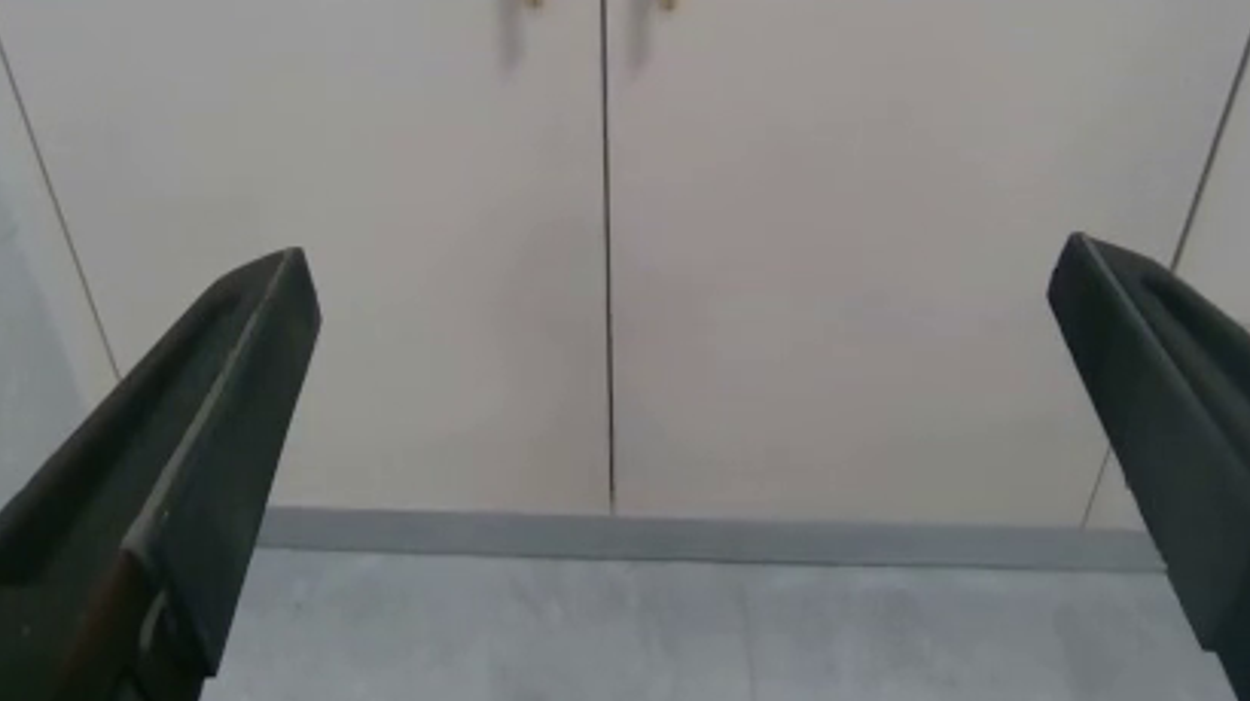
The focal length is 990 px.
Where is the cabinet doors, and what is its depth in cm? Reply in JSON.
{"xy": [867, 156], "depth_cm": 68.8}
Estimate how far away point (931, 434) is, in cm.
83.6
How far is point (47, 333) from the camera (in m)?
0.766
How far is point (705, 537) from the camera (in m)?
0.970
